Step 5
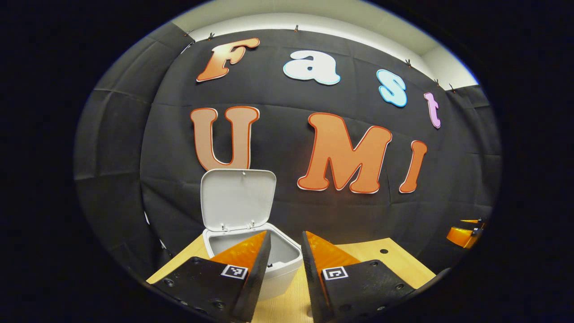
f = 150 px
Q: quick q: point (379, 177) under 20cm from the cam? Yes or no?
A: no
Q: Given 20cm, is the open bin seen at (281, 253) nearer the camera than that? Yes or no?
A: no
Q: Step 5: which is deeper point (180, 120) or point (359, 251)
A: point (359, 251)
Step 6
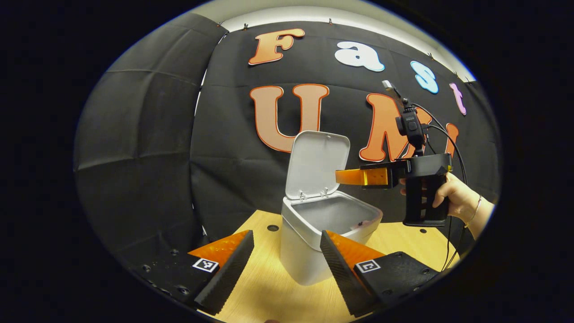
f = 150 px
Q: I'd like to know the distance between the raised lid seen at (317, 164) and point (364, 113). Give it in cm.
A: about 35.9cm
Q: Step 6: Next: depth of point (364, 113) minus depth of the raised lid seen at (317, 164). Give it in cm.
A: about 9.2cm
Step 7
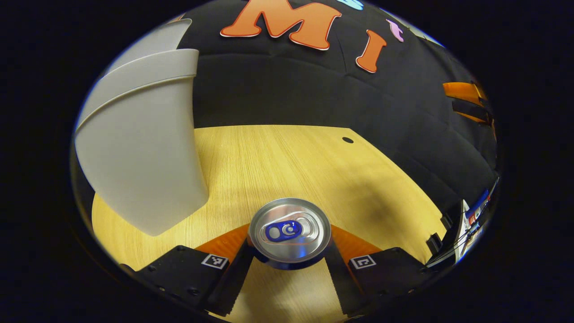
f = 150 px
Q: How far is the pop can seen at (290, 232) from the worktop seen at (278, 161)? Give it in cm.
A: about 31.3cm
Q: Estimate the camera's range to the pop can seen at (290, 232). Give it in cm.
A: about 10.4cm
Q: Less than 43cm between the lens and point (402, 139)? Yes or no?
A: no
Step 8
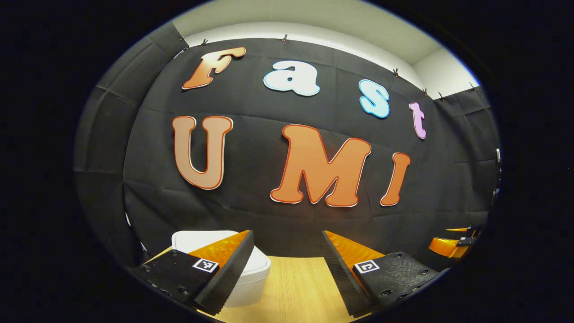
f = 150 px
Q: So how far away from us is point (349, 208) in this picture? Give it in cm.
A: about 54.5cm
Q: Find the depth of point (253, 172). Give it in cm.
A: about 51.0cm
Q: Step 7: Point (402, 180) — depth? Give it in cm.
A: about 41.9cm
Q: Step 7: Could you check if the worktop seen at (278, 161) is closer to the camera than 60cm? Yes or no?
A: yes
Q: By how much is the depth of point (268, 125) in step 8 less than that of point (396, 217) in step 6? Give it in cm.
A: 11.1cm
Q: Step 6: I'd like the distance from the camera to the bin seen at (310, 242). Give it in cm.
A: about 26.4cm
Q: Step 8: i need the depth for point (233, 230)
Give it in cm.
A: about 52.3cm
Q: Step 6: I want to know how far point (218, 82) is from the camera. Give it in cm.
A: about 58.4cm
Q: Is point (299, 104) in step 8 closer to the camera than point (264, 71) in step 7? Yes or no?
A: no
